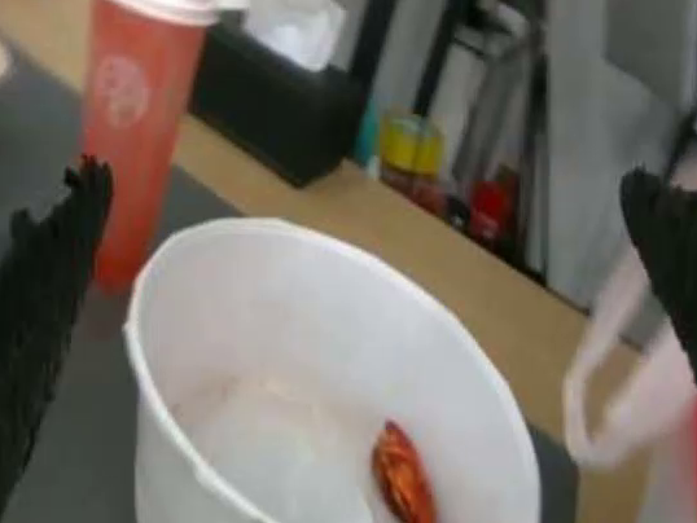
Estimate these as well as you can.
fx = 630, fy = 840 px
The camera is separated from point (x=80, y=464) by 383 mm.
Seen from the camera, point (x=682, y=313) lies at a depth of 115 mm.
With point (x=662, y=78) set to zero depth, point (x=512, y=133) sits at 1292 mm.
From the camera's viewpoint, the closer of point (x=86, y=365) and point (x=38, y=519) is point (x=38, y=519).
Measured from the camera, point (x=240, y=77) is 745 mm away.
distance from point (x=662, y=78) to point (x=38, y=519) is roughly 1545 mm
